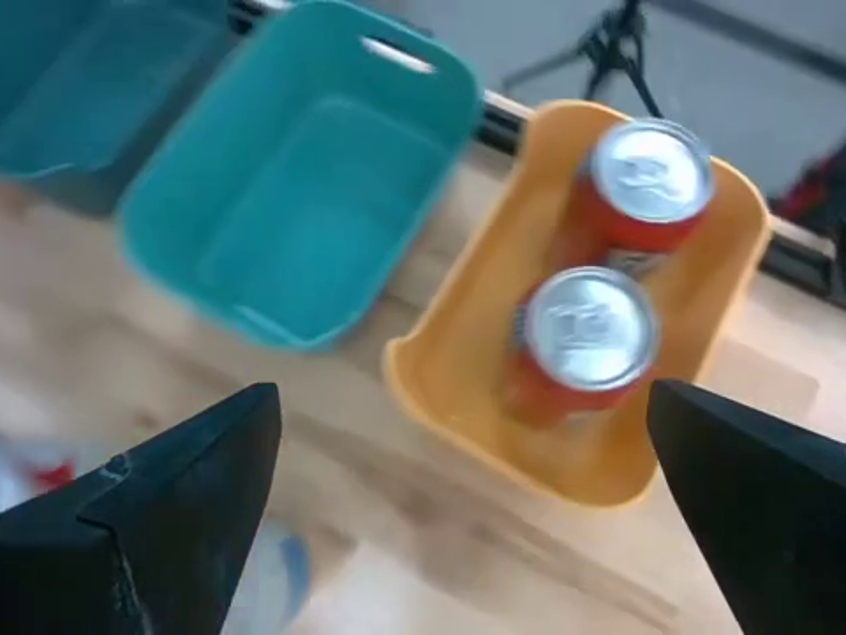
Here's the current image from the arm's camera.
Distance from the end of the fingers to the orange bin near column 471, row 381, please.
About 25.4cm straight-line.

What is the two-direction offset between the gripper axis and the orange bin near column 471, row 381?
It's 1.8cm to the right and 11.0cm down in the gripper's frame.

